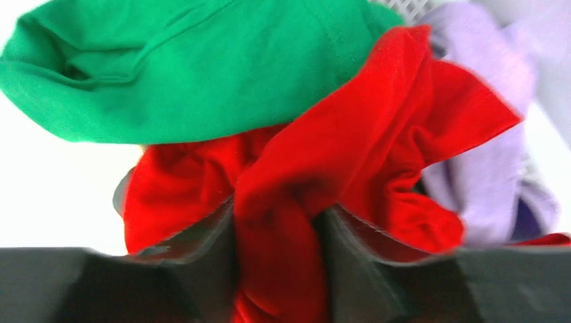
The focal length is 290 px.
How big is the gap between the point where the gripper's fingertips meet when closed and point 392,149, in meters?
0.07

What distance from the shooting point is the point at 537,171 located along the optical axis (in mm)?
178

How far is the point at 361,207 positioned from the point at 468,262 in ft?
0.38

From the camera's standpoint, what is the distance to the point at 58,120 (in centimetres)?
18.4

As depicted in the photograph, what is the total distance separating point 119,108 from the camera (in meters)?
0.18

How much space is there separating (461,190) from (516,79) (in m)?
0.08

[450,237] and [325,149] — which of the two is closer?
[325,149]

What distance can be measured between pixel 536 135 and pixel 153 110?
9.44 inches

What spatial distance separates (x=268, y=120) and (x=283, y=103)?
0.01m

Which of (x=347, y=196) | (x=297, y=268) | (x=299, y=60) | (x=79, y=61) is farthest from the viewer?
(x=79, y=61)

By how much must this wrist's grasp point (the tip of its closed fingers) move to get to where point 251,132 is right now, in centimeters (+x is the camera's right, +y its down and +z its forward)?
(-1.8, -3.5, 2.5)

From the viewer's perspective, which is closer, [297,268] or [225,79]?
[297,268]

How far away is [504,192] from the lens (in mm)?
171

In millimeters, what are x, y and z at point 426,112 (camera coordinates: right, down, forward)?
(79, -28, 161)

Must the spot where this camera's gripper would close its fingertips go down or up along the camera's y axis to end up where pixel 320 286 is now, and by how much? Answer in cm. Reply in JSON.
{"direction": "down", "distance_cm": 3.0}

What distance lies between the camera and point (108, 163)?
321 mm

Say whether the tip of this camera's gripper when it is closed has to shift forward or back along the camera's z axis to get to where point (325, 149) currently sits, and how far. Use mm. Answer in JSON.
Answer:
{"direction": "back", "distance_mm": 38}

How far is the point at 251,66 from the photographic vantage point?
0.556 feet

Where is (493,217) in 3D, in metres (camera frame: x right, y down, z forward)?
(0.124, 0.032, 0.171)

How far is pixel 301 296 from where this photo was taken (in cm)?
10.7

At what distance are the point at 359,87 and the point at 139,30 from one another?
0.526 feet

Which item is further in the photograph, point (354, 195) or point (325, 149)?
point (354, 195)

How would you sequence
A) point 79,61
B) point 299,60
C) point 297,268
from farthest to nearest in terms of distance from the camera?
1. point 79,61
2. point 299,60
3. point 297,268

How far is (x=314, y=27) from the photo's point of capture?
0.525 feet

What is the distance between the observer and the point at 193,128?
171 mm

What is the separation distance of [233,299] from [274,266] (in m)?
0.03

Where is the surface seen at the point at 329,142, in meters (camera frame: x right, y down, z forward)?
(0.017, -0.008, 0.112)
